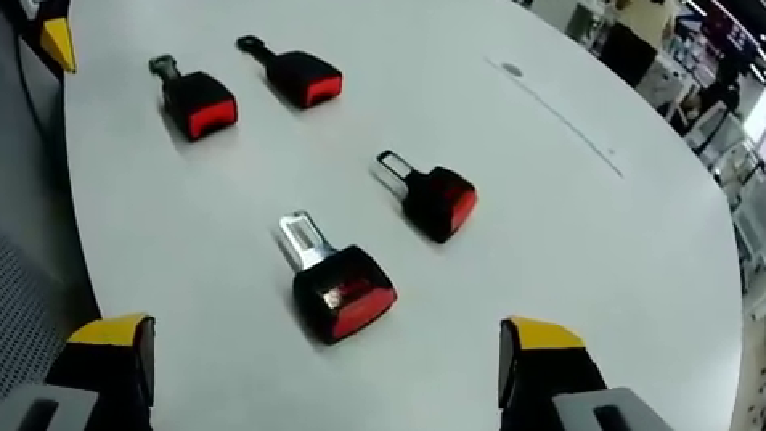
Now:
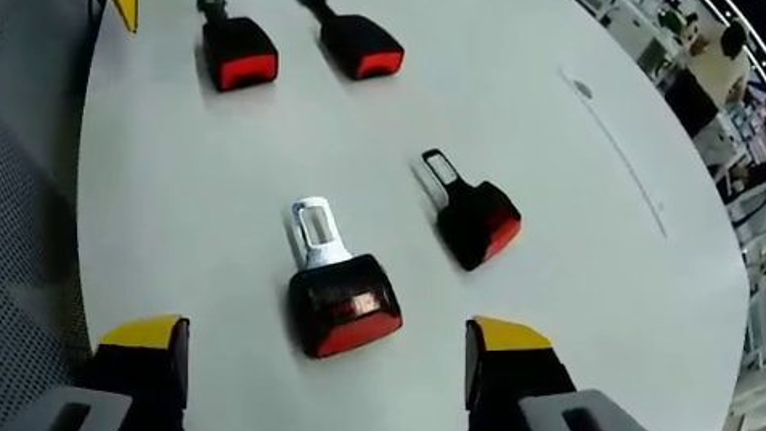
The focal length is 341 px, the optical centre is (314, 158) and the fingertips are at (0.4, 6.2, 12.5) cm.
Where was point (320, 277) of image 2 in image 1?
[317, 273]
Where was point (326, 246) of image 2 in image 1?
[315, 248]
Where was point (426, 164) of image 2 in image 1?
[382, 165]
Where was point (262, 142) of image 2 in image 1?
[236, 177]
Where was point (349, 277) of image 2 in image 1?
[342, 268]
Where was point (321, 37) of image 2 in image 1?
[268, 77]
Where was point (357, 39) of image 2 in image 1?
[299, 72]
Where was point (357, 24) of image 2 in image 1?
[296, 60]
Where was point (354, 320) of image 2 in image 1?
[356, 303]
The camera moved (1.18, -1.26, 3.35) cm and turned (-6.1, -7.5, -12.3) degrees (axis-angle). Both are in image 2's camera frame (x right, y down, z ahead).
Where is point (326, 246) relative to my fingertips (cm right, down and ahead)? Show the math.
Match in image 1: (315, 248)
Lens distortion: small
Corrected for the turn = (315, 248) rotated by (6.1, 7.5, 12.3) degrees = (344, 214)
Shift in y = 214 - 246 = -32 px
Pixels from centre = 214 - 158 = 56 px
Depth = (focal length * move down - pixels from centre * move ahead) / shift = (341 * (-1.26) - 56 * 3.35) / (-32) = (-429.66 - 187.6) / (-32) = -617.26 / (-32) = 19.3 cm
Right of the camera = (x - centre x) * depth / focal length = (326 - 314) * 19.3 / 341 = 0.7 cm
Down from the camera = (y - centre y) * depth / focal length = (246 - 158) * 19.3 / 341 = 5.0 cm
From the fingertips = (right, down, depth) - fingertips = (0.7, 5.0, 19.3) - (0.4, 6.2, 12.5) = (0.3, -1.2, 6.8) cm
Would the fingertips close on that exact spot? no
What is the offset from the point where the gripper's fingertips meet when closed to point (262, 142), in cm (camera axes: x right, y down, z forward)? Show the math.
Match in image 1: (236, 177)
Lens distortion: small
Corrected for the turn = (236, 177) rotated by (6.1, 7.5, 12.3) degrees = (283, 129)
Shift in x = 283 - 262 = 21 px
Pixels from centre = 283 - 314 = -31 px
Depth = (focal length * move right - pixels from centre * move ahead) / shift = (341 * 1.18 - (-31) * 3.35) / 21 = (402.38 - (-103.85)) / 21 = 506.23 / 21 = 24.1 cm
Right of the camera = (x - centre x) * depth / focal length = (262 - 314) * 24.1 / 341 = -3.7 cm
Down from the camera = (y - centre y) * depth / focal length = (142 - 158) * 24.1 / 341 = -1.1 cm
From the fingertips = (right, down, depth) - fingertips = (-3.7, -1.1, 24.1) - (0.4, 6.2, 12.5) = (-4.1, -7.3, 11.6) cm
Would the fingertips close on that exact spot? no
